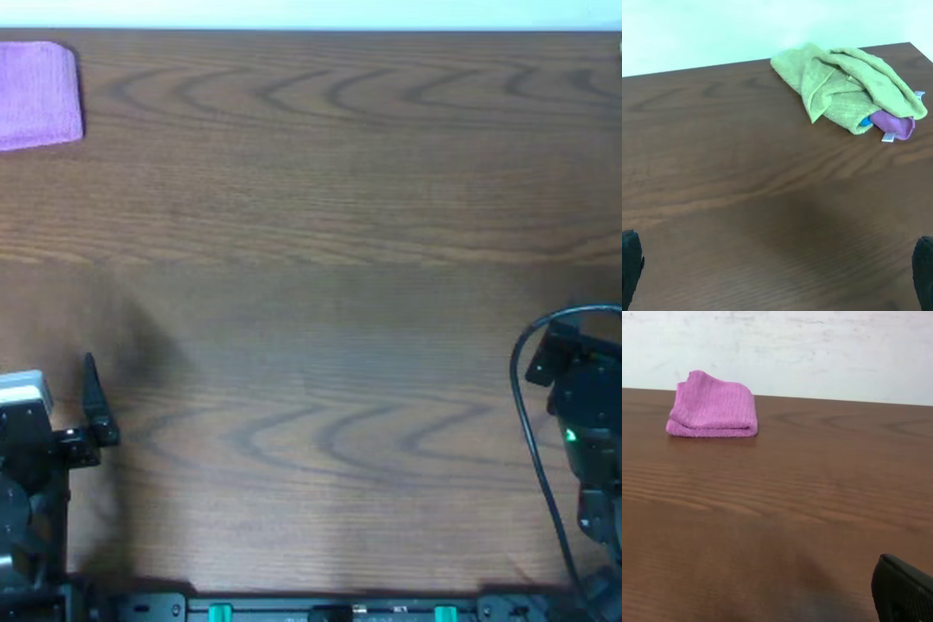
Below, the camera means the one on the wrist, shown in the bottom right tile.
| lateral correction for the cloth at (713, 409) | left |
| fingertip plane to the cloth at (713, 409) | 42 cm |
